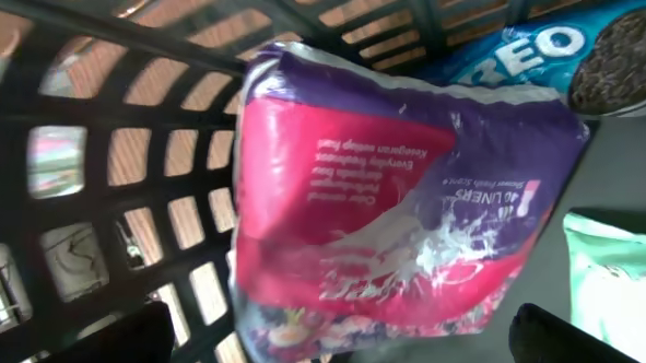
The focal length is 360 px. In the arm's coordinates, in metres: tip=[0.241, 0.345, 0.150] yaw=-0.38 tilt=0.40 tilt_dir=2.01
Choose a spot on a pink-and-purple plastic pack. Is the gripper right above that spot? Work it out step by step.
Pink-and-purple plastic pack: at (402, 208)
Spot straight below the gripper: (371, 264)
Offset right in the image ≈ 0.010 m
Offset up in the image ≈ 0.022 m
Image right, in the arm's axes = (cos(yaw), sin(yaw)) = (cos(-0.38), sin(-0.38)) = (0.929, -0.371)
Image up, in the arm's axes = (-sin(yaw), cos(yaw)) = (0.371, 0.929)
Move = offset right · image right + offset up · image up = 0.010 · (0.929, -0.371) + 0.022 · (0.371, 0.929) = (0.017, 0.017) m
New position = tip + move = (0.241, 0.345) + (0.017, 0.017) = (0.258, 0.362) m
Length of the move = √(0.017² + 0.017²) = 0.024 m
Lined up (within 0.02 m)? 0.024 ≥ 0.02, so no
